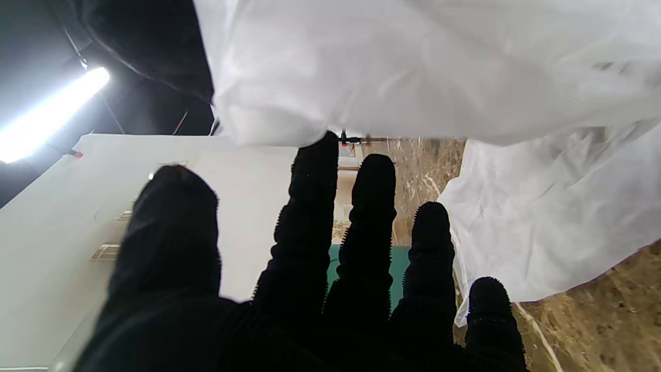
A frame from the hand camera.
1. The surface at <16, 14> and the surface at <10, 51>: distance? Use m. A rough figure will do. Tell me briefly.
Straight line: 0.26 meters.
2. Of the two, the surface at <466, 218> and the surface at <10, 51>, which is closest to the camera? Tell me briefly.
The closer one is the surface at <466, 218>.
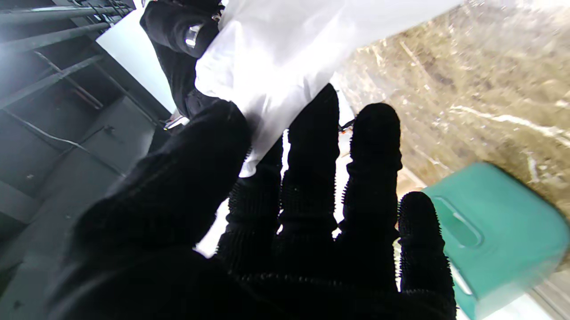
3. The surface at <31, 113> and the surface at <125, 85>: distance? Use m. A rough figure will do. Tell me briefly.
Straight line: 1.19 meters.
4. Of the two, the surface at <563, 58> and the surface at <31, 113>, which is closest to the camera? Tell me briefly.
The closer one is the surface at <563, 58>.
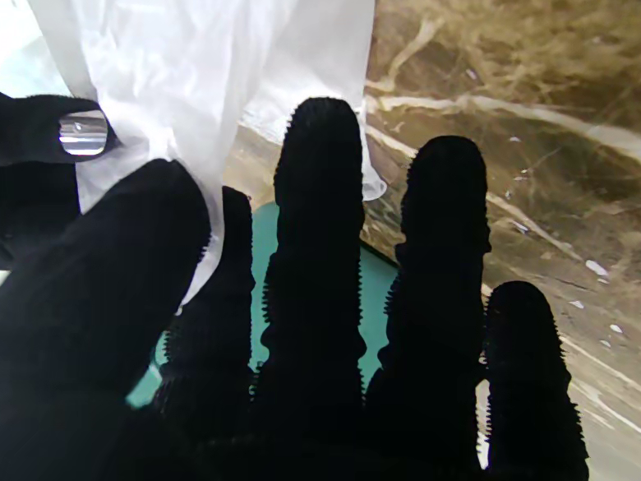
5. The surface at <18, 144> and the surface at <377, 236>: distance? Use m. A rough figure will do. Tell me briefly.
Straight line: 0.16 meters.
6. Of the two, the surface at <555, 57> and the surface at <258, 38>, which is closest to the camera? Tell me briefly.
The closer one is the surface at <555, 57>.
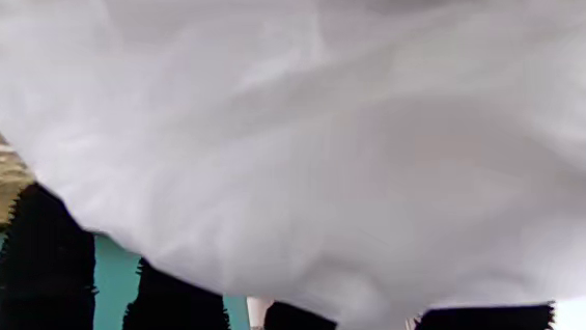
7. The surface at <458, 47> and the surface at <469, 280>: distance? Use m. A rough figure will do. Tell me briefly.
Straight line: 0.04 meters.
